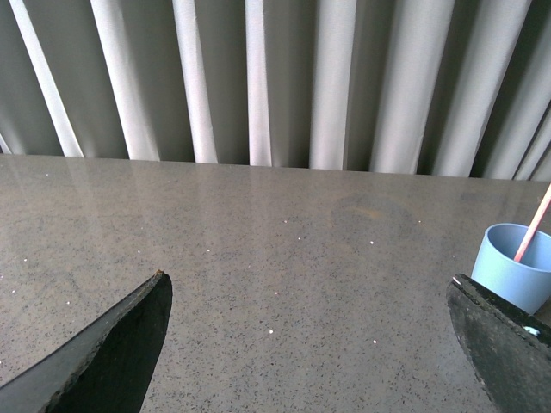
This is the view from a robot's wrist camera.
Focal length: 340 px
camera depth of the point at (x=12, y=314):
40.0 cm
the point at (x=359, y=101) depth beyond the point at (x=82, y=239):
14.0 cm
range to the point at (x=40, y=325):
38.6 cm
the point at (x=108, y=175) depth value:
71.4 cm
